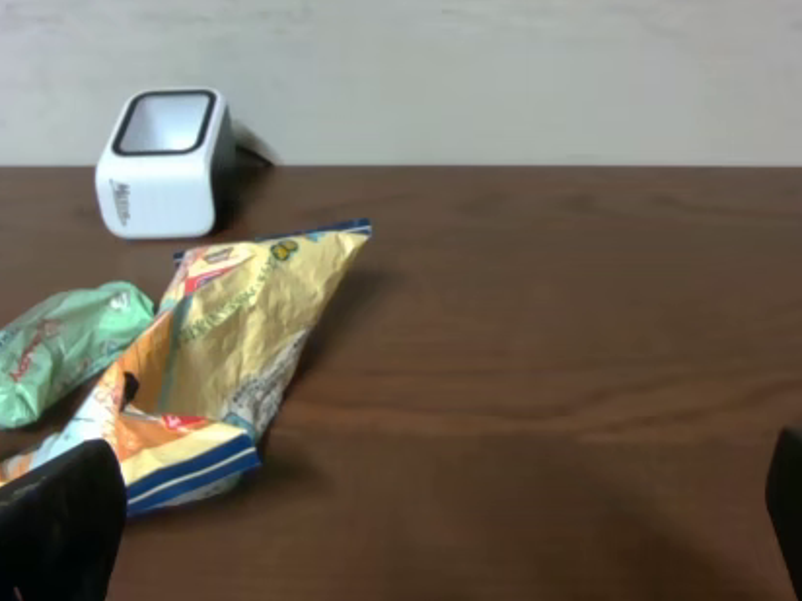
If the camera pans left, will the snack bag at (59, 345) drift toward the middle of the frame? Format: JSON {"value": "yes"}
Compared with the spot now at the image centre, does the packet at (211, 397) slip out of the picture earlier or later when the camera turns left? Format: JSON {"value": "later"}
